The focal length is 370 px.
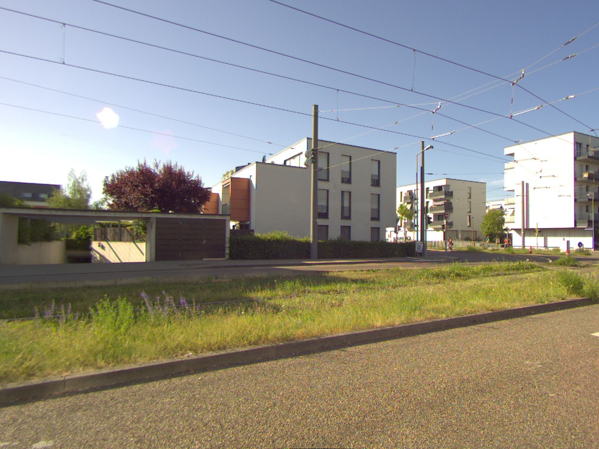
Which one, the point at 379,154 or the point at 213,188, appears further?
the point at 213,188

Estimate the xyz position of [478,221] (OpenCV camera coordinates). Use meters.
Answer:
(33.02, -0.53, 66.16)

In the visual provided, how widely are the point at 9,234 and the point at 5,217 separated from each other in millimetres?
1117

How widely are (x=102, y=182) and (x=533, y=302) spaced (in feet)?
110

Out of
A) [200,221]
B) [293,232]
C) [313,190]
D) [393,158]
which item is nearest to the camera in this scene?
[200,221]

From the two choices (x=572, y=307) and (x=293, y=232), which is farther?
(x=293, y=232)

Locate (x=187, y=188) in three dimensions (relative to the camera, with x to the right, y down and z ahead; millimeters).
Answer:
(-8072, -2545, 27327)

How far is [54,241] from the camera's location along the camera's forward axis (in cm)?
3234

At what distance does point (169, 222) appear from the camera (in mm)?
20981

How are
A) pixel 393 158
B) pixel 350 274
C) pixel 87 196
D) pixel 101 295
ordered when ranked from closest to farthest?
pixel 101 295 → pixel 350 274 → pixel 393 158 → pixel 87 196

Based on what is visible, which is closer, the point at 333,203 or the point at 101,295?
the point at 101,295

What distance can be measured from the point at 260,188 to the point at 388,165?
12818 mm

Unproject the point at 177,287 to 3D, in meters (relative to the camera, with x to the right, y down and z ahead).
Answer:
(-3.10, 1.56, 9.63)

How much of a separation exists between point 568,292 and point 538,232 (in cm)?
5828

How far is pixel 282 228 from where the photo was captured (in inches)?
1106

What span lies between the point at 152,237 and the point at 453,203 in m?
67.1

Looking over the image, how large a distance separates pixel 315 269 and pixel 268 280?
334 centimetres

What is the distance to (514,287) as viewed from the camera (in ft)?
27.0

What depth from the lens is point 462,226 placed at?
75601 mm

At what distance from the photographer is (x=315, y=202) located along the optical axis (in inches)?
1161

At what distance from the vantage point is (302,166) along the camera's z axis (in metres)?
29.0

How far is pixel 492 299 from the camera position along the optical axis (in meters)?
6.98

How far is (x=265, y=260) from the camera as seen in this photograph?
20.3 m
